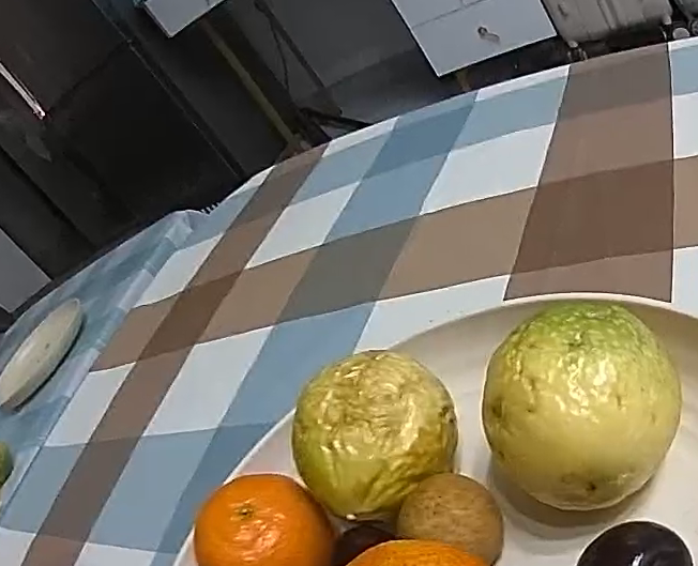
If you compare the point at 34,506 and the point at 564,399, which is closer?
the point at 564,399

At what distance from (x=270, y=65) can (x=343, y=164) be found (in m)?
2.031

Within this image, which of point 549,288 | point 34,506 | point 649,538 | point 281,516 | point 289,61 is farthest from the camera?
point 289,61

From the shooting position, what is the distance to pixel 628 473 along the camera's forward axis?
0.422 ft

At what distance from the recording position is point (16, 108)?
236.3 centimetres

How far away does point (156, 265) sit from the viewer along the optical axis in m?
0.927

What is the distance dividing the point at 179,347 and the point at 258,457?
0.635 feet

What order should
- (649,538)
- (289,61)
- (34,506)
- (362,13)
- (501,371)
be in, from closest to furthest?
(649,538)
(501,371)
(34,506)
(362,13)
(289,61)

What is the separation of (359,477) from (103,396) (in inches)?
11.80

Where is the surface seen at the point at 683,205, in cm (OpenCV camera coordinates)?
(12.7, -3.6, 23.3)

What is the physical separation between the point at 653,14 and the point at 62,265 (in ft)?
9.212

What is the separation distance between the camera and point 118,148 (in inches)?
92.49

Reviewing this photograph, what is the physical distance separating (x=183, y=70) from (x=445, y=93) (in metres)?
0.851

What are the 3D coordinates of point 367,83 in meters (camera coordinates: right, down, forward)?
(0.055, -0.740, 2.349)

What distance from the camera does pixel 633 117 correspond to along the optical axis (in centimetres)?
30.8

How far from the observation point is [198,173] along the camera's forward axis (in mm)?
2307

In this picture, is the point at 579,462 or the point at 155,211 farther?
the point at 155,211

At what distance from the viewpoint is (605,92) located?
1.135ft

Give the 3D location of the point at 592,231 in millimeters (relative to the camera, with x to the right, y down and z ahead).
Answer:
(96, -24, 251)

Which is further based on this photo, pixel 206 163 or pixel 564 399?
pixel 206 163

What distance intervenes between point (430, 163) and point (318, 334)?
140mm

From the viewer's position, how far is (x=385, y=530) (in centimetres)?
16.5

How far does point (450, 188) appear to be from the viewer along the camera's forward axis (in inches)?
13.65
